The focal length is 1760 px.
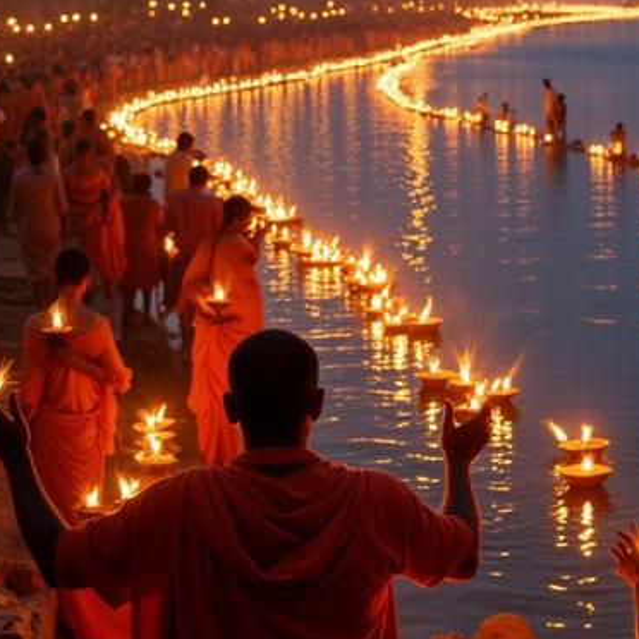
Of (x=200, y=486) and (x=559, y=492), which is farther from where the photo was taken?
(x=559, y=492)

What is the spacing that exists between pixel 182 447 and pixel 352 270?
7694mm

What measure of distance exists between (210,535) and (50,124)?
19947 mm

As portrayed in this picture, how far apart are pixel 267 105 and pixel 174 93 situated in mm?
3138

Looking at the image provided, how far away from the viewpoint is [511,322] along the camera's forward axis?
1839cm

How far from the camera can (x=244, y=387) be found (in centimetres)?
400

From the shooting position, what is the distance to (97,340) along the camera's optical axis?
28.0ft

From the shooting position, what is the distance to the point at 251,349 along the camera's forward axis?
4.03m

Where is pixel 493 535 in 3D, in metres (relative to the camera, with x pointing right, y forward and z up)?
(1.11, 11.13, -1.37)

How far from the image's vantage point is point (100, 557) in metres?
3.89

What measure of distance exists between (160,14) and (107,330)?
237ft

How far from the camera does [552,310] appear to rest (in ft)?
62.4

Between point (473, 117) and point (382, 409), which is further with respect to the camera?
point (473, 117)

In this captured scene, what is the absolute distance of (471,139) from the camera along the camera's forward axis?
125ft

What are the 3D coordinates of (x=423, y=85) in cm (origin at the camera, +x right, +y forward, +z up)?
(346, 5867, 781)

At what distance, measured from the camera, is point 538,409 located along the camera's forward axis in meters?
14.5

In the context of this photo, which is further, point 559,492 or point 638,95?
point 638,95

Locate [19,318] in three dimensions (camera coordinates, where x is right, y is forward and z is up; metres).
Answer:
(-2.69, 16.03, 0.00)

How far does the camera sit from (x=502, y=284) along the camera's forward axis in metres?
20.7

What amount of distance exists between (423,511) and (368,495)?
0.14 meters

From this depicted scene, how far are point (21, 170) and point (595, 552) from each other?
669 cm

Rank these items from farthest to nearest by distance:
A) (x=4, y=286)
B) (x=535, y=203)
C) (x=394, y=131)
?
(x=394, y=131) → (x=535, y=203) → (x=4, y=286)

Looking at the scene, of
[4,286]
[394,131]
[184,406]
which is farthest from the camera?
[394,131]
